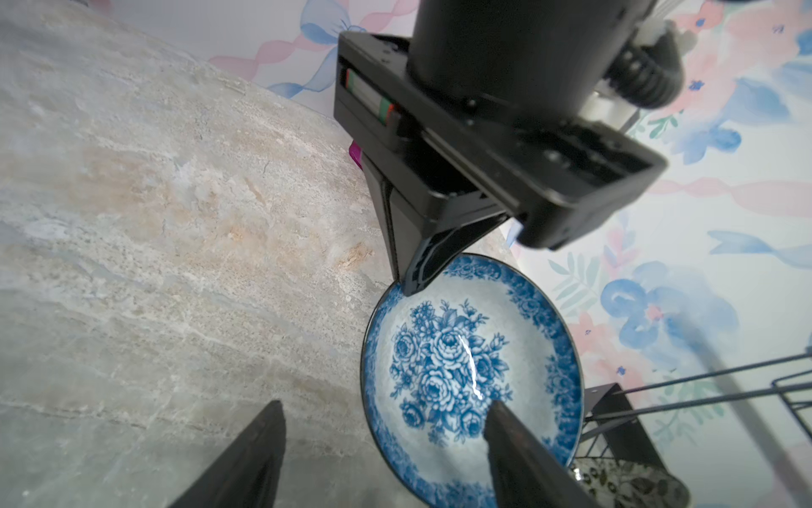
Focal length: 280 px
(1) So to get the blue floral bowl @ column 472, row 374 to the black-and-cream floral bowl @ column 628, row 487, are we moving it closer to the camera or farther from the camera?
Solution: farther
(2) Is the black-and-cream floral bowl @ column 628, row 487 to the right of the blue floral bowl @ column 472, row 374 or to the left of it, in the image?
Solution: right
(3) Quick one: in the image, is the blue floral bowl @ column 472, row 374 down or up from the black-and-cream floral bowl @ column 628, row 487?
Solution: up
